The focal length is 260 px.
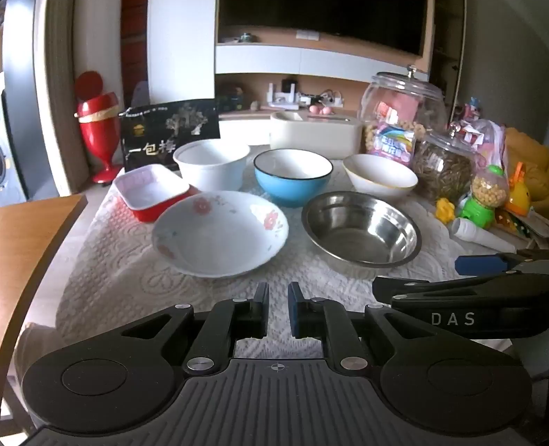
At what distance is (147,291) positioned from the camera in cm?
29.4

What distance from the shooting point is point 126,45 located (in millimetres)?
1309

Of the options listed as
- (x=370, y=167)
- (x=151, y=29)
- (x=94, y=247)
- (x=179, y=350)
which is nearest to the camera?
(x=179, y=350)

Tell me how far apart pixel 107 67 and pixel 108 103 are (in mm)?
345

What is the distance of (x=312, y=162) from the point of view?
1.627 feet

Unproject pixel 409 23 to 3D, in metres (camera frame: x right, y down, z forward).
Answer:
(1.128, -1.687, 1.482)

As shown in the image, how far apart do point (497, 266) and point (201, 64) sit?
178.9 cm

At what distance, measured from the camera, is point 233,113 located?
1.721 m

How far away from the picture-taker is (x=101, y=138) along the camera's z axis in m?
1.201

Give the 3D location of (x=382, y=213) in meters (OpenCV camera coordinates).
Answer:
(0.171, -0.015, 0.388)

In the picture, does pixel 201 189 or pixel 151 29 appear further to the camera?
pixel 151 29

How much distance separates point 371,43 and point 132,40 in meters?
1.821

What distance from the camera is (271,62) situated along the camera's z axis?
4.987ft

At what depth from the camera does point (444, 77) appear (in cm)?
181.5

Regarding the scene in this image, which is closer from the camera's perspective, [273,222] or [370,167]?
[273,222]

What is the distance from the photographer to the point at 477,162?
458mm

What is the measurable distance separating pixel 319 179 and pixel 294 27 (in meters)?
1.713

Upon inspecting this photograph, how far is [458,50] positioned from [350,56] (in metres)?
1.255

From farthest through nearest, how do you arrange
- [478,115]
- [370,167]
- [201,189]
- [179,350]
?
[478,115]
[370,167]
[201,189]
[179,350]

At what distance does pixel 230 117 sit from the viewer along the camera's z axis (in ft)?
5.557

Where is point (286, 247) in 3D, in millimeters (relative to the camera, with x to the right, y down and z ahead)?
(17, 36, 378)

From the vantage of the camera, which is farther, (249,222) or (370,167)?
(370,167)

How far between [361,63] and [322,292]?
6.241 feet
